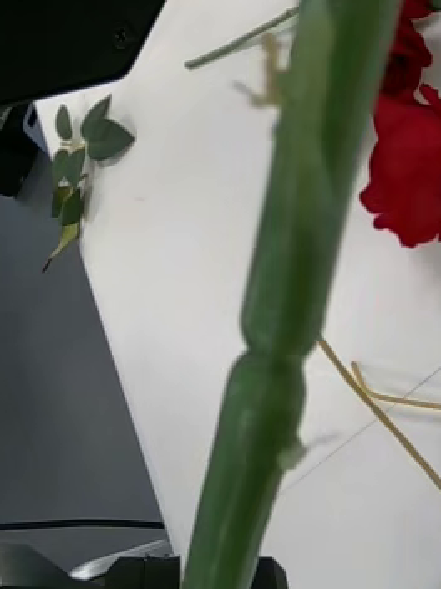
From where the picture was taken, the point at <67, 117> is about seventy-five centimetres away.
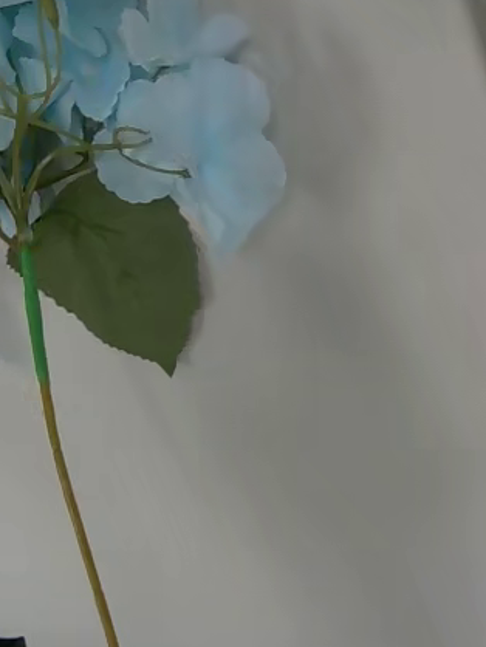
From where the picture was taken, the point at <136, 373> is about thirty-two centimetres away.
